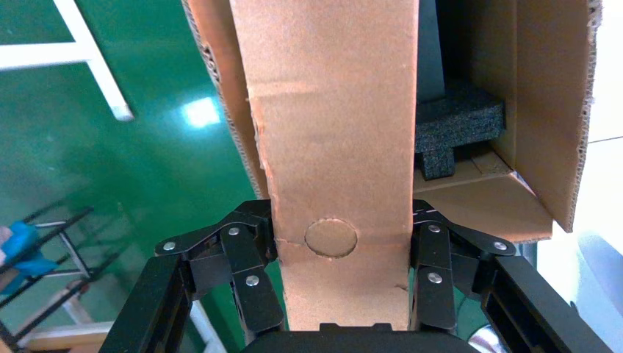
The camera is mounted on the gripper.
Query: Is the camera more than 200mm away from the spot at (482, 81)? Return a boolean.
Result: True
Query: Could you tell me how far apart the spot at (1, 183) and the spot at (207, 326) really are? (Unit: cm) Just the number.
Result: 110.8
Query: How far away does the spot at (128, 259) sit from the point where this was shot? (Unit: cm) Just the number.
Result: 155.3
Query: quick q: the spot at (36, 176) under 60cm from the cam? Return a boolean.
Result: False
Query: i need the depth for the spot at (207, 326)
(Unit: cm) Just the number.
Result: 146.1
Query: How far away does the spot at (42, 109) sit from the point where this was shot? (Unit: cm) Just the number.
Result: 119.1
